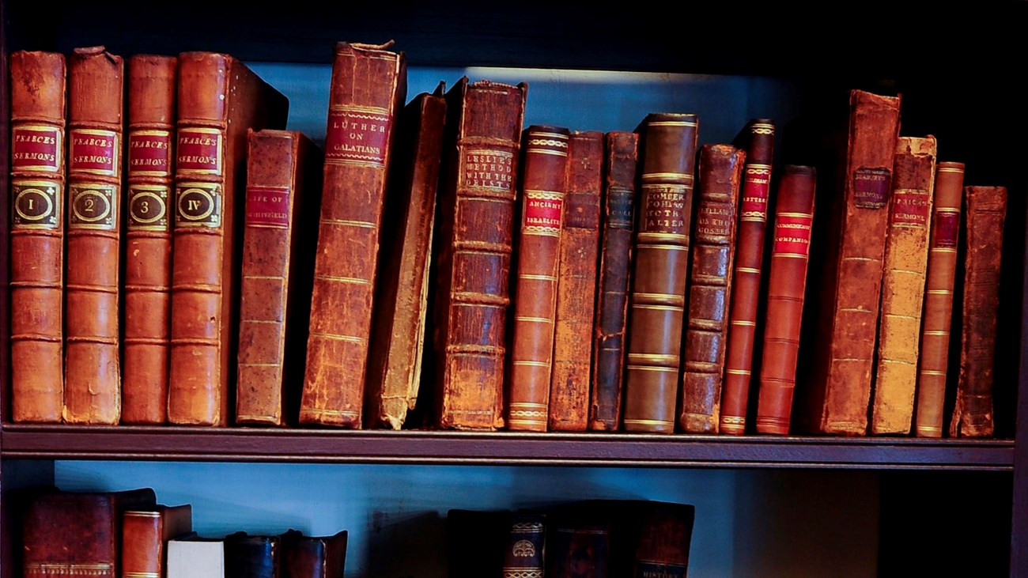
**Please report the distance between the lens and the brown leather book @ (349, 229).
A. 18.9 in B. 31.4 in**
B

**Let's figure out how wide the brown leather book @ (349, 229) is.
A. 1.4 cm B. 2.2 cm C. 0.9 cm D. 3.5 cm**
D

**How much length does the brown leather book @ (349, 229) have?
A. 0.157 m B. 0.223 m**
B

